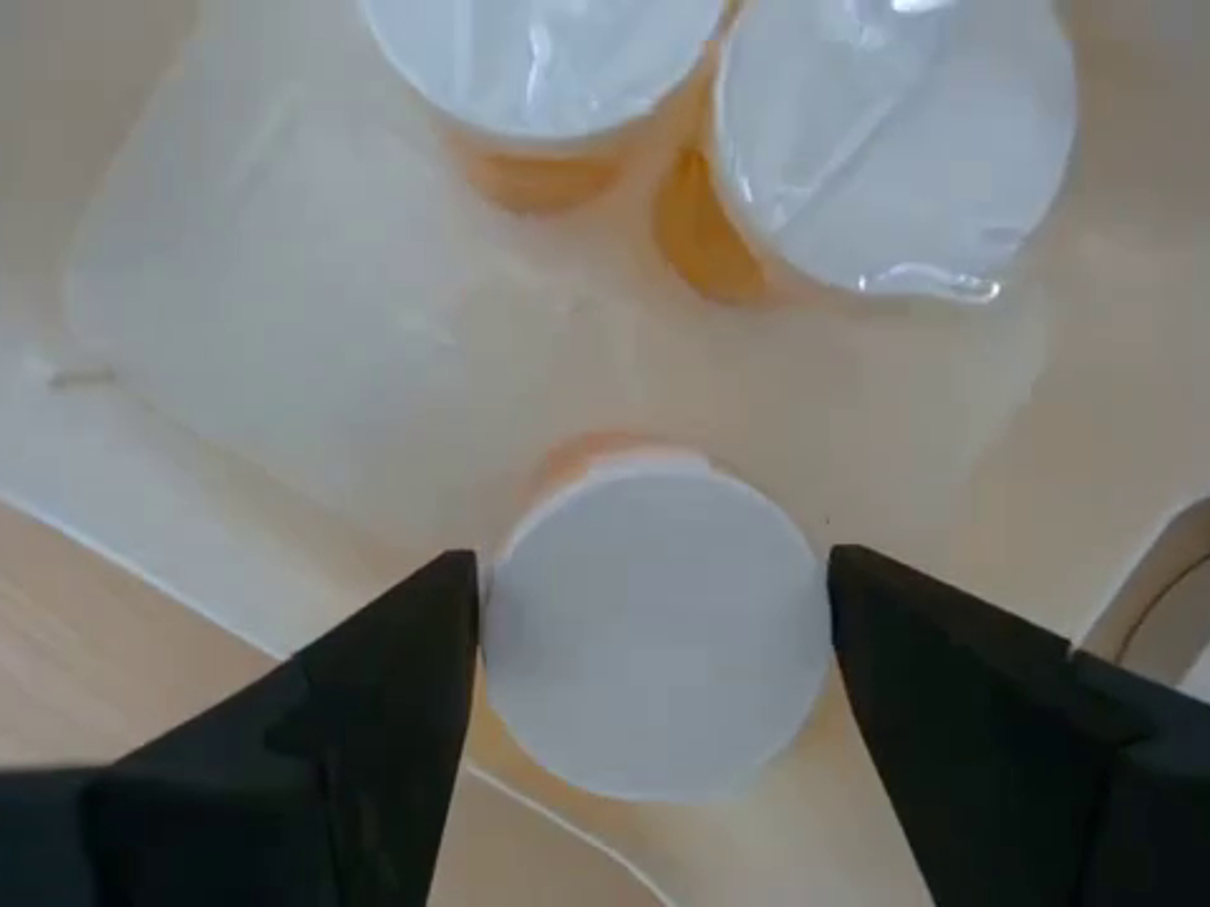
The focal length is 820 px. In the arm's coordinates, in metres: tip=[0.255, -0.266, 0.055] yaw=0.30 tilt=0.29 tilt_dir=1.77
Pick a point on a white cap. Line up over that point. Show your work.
White cap: at (656, 631)
Where the gripper would land: (664, 595)
Gap right in the image ≈ -0.002 m
Gap up in the image ≈ -0.003 m
Image right, in the arm's axes = (cos(yaw), sin(yaw)) = (cos(0.30), sin(0.30)) = (0.955, 0.296)
Image up, in the arm's axes = (-sin(yaw), cos(yaw)) = (-0.296, 0.955)
Move = gap right * image right + gap up * image up = -0.002 * (0.955, 0.296) + (-0.003) * (-0.296, 0.955) = (-0.001, -0.003) m
New position = tip + move = (0.255, -0.266) + (-0.001, -0.003) = (0.254, -0.269) m
Length of the move = sqrt((-0.001)^2 + (-0.003)^2) = 0.003 m
Lined up already (within 0.02 m)? 0.003 < 0.02, so yes
